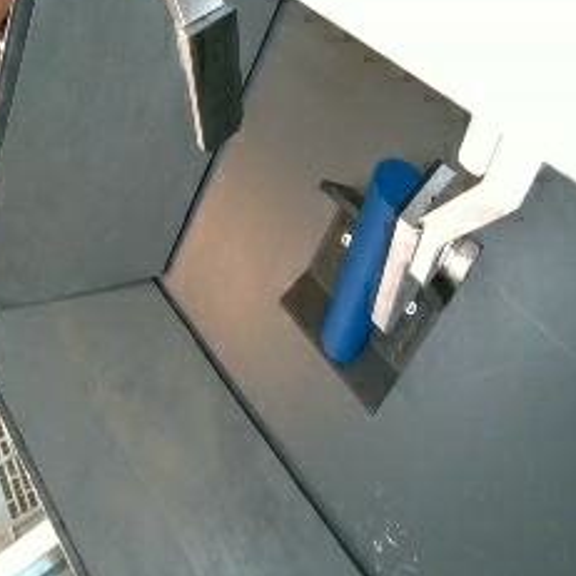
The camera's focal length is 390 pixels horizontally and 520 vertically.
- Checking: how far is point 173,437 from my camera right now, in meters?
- approximately 0.435 m
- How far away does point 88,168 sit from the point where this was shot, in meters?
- approximately 0.431 m
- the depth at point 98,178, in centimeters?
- approximately 43.7 cm
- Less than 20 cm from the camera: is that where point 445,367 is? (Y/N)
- N
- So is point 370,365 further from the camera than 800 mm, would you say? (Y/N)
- N
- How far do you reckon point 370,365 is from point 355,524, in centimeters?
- approximately 13.6 cm
